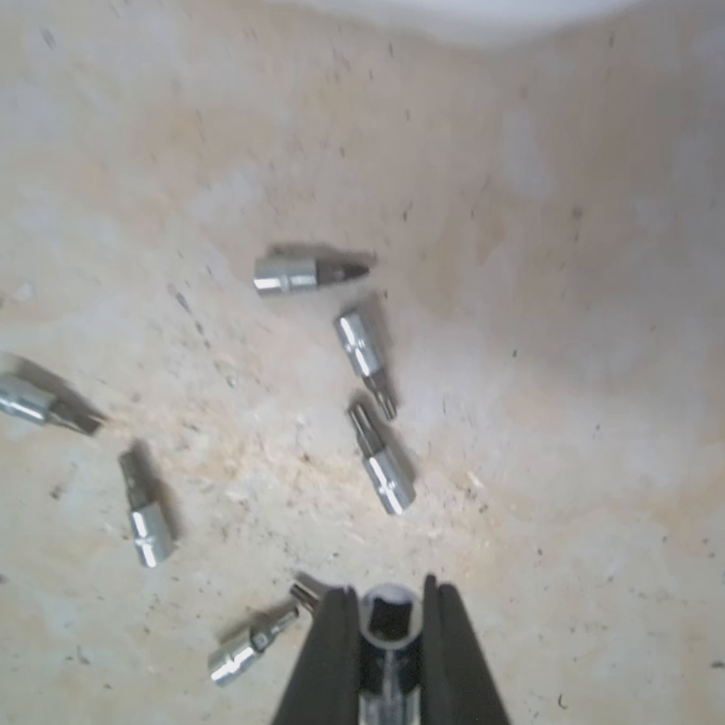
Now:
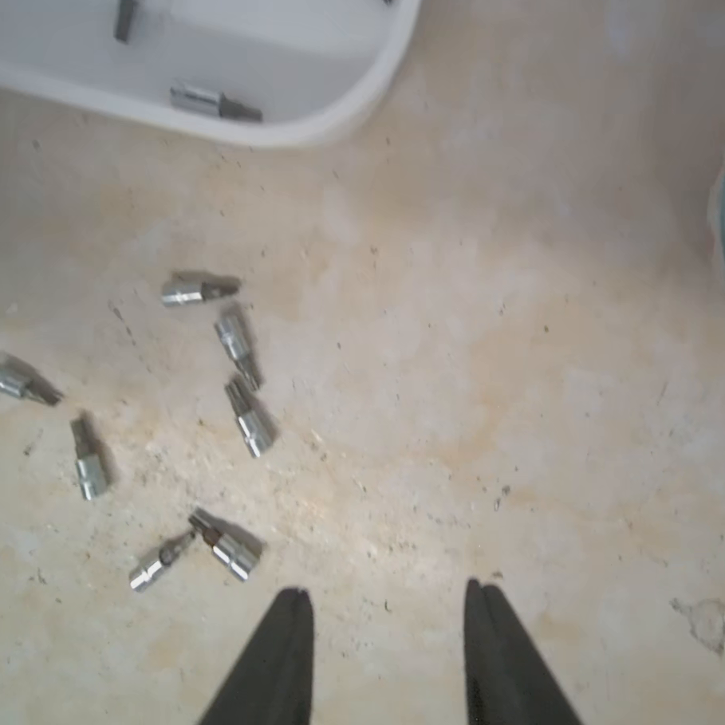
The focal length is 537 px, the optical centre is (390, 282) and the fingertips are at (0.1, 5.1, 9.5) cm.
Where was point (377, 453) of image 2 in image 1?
[562, 504]
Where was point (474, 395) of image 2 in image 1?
[711, 428]
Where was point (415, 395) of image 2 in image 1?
[622, 426]
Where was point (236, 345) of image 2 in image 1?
[367, 355]
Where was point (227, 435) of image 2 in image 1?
[345, 476]
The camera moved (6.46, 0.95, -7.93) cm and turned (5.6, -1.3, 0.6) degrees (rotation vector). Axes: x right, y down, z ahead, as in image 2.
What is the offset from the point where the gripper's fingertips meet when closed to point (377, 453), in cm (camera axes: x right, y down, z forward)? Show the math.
In image 1: (562, 504)
Lens distortion: small
Corrected for the turn = (562, 504) rotated by (-5.6, 1.3, -0.6) degrees = (587, 568)
Parallax in x = 587 - 377 = 210 px
Pixels from centre = 587 - 390 = 197 px
Depth = (focal length * move right - pixels from centre * move ahead) / parallax = (537 * 6.46 - 197 * (-7.93)) / 210 = (3469.02 - (-1562.21)) / 210 = 5031.23 / 210 = 24.0 cm
Right of the camera ~ -0.6 cm
Down from the camera ~ 7.1 cm
Offset = (right, down, depth) - fingertips = (-0.6, 7.1, 24.0) - (0.1, 5.1, 9.5) = (-0.7, 2.0, 14.5) cm
Between the fingers? no
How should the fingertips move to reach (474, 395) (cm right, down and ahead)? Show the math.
In image 1: (711, 428)
Lens distortion: small
Corrected for the turn = (711, 428) rotated by (-5.6, 1.3, -0.6) degrees = (740, 485)
Parallax in x = 740 - 474 = 266 px
Pixels from centre = 740 - 390 = 350 px
Depth = (focal length * move right - pixels from centre * move ahead) / parallax = (537 * 6.46 - 350 * (-7.93)) / 266 = (3469.02 - (-2775.5)) / 266 = 6244.52 / 266 = 23.5 cm
Right of the camera ~ 3.7 cm
Down from the camera ~ 4.6 cm
Offset = (right, down, depth) - fingertips = (3.7, 4.6, 23.5) - (0.1, 5.1, 9.5) = (3.6, -0.5, 14.0) cm
Between the fingers? no
